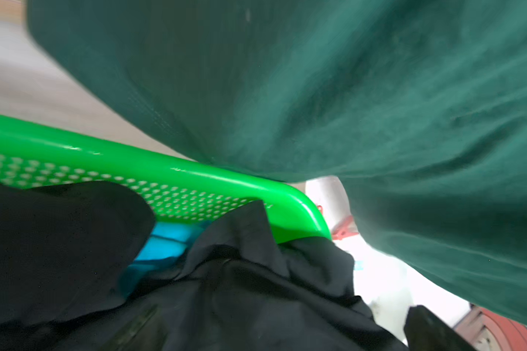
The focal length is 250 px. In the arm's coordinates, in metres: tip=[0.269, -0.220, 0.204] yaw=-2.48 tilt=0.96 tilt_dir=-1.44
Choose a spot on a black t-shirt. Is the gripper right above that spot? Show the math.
Black t-shirt: pixel (252, 305)
Going straight down, the gripper lands at: (188, 293)
Error right in the image ~ 0.035 m
Error up in the image ~ -0.007 m
Image right, in the arm's axes = (cos(yaw), sin(yaw)) = (cos(-2.48), sin(-2.48)) = (-0.789, -0.614)
Image up, in the arm's axes = (-sin(yaw), cos(yaw)) = (0.614, -0.789)
Move = error right * image right + error up * image up = 0.035 * (-0.789, -0.614) + (-0.007) * (0.614, -0.789) = (-0.032, -0.016) m
Target = tip + move = (0.269, -0.220) + (-0.032, -0.016) = (0.237, -0.236) m
Distance to move = sqrt((-0.032)**2 + (-0.016)**2) = 0.036 m
Lined up (within 0.02 m)? 0.036 >= 0.02, so no
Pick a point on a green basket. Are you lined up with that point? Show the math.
Green basket: pixel (195, 175)
Going straight down, the gripper lands at: (188, 293)
Error right in the image ~ -0.013 m, ignoring height (the point only appears right of the landing spot because of the viewpoint)
Error up in the image ~ 0.077 m
Image right, in the arm's axes = (cos(yaw), sin(yaw)) = (cos(-2.48), sin(-2.48)) = (-0.789, -0.614)
Image up, in the arm's axes = (-sin(yaw), cos(yaw)) = (0.614, -0.789)
Move = error right * image right + error up * image up = -0.013 * (-0.789, -0.614) + 0.077 * (0.614, -0.789) = (0.058, -0.053) m
Target = tip + move = (0.269, -0.220) + (0.058, -0.053) = (0.327, -0.273) m
Distance to move = sqrt(0.058**2 + (-0.053)**2) = 0.079 m
Lined up (within 0.02 m)? 0.079 >= 0.02, so no
